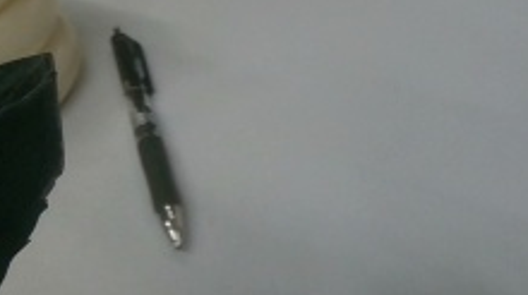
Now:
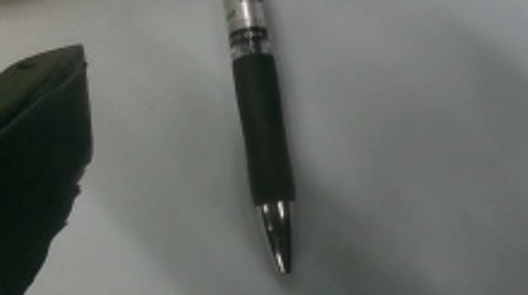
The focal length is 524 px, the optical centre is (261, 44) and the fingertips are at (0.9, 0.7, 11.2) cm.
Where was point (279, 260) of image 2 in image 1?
[175, 237]
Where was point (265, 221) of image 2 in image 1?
[163, 220]
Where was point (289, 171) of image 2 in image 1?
[177, 193]
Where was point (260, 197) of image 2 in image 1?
[158, 206]
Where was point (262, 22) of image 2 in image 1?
[154, 122]
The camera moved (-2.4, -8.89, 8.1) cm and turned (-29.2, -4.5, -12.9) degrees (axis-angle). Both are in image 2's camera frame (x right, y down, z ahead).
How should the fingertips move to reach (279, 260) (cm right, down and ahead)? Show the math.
Match in image 1: (175, 237)
Lens distortion: small
Without the rotation = (175, 237) rotated by (29.2, 4.5, 12.9) degrees = (211, -55)
Shift in y = -55 - 260 = -315 px
Pixels from centre = -55 - 44 = -99 px
Depth = (focal length · move down - pixels from centre · move ahead) / shift = (524 · (-8.89) - (-99) · 8.1) / (-315) = (-4658.36 - (-801.9)) / (-315) = -3856.46 / (-315) = 12.2 cm
Right of the camera = (x - centre x) · depth / focal length = (279 - 261) · 12.2 / 524 = 0.4 cm
Down from the camera = (y - centre y) · depth / focal length = (260 - 44) · 12.2 / 524 = 5.0 cm
From the fingertips = (right, down, depth) - fingertips = (0.4, 5.0, 12.2) - (0.9, 0.7, 11.2) = (-0.5, 4.3, 1.0) cm
Would closing now pinch that exact spot? no
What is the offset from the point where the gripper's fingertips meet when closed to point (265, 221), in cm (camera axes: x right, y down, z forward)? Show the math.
Match in image 1: (163, 220)
Lens distortion: small
Without the rotation = (163, 220) rotated by (29.2, 4.5, 12.9) degrees = (202, -73)
Shift in y = -73 - 221 = -294 px
Pixels from centre = -73 - 44 = -117 px
Depth = (focal length · move down - pixels from centre · move ahead) / shift = (524 · (-8.89) - (-117) · 8.1) / (-294) = (-4658.36 - (-947.7)) / (-294) = -3710.66 / (-294) = 12.6 cm
Right of the camera = (x - centre x) · depth / focal length = (265 - 261) · 12.6 / 524 = 0.1 cm
Down from the camera = (y - centre y) · depth / focal length = (221 - 44) · 12.6 / 524 = 4.3 cm
From the fingertips = (right, down, depth) - fingertips = (0.1, 4.3, 12.6) - (0.9, 0.7, 11.2) = (-0.8, 3.6, 1.4) cm
Would closing now pinch that exact spot? no
